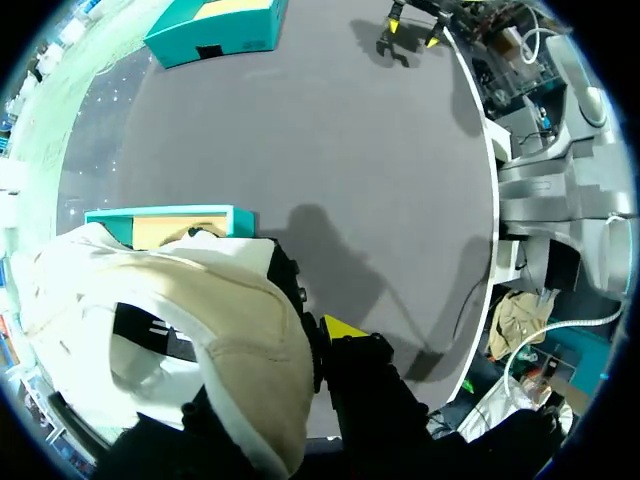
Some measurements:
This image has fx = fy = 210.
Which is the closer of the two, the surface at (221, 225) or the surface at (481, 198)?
the surface at (221, 225)

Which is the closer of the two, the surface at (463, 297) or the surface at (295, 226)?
the surface at (295, 226)

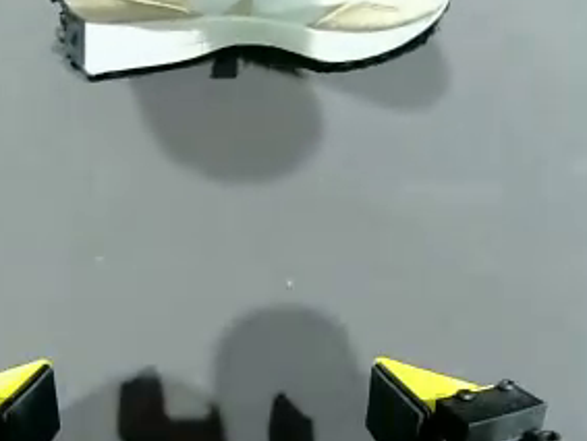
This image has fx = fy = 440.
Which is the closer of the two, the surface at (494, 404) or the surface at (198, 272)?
the surface at (494, 404)

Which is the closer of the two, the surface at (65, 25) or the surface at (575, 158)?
the surface at (65, 25)

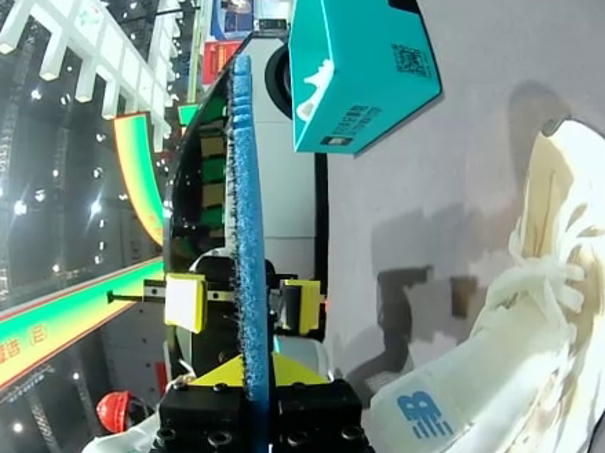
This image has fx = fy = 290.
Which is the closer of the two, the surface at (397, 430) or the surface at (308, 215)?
the surface at (397, 430)

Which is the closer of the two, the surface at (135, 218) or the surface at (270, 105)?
the surface at (270, 105)

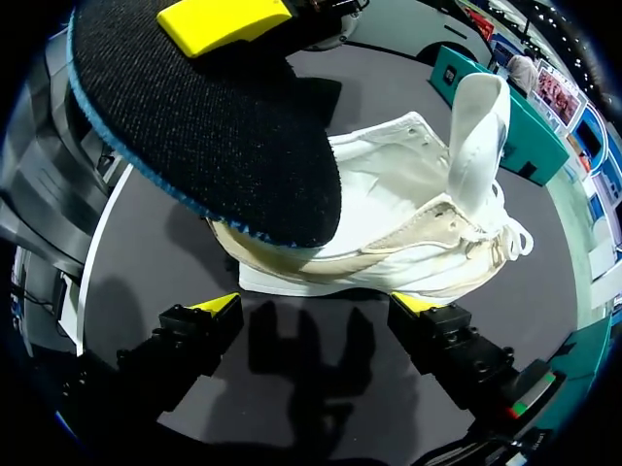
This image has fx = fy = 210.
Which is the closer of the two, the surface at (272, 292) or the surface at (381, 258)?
the surface at (381, 258)

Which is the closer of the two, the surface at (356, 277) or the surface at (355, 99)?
the surface at (356, 277)

